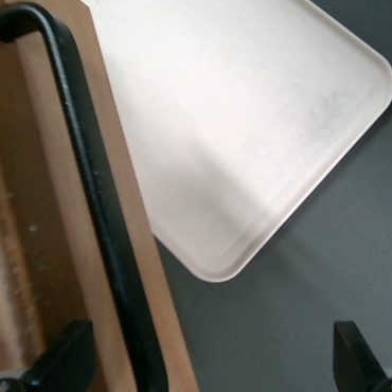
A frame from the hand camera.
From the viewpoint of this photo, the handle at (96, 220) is 15.4 cm away.
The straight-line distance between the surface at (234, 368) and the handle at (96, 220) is 31.1 cm.
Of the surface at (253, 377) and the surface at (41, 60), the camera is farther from the surface at (253, 377).
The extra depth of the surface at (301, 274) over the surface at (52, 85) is 19.8 cm.
